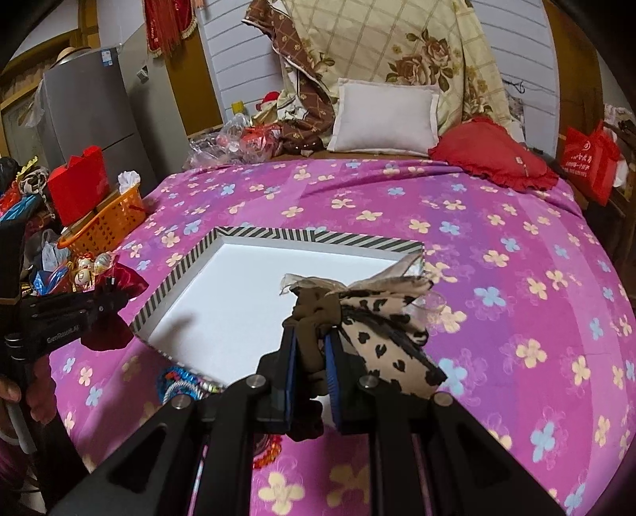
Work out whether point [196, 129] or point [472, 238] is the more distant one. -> point [196, 129]
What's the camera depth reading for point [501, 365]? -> 171 mm
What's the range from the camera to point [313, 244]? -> 339 mm
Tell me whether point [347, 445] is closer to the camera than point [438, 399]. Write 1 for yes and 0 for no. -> 0
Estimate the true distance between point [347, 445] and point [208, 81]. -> 1562 mm
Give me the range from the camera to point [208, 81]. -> 964 mm
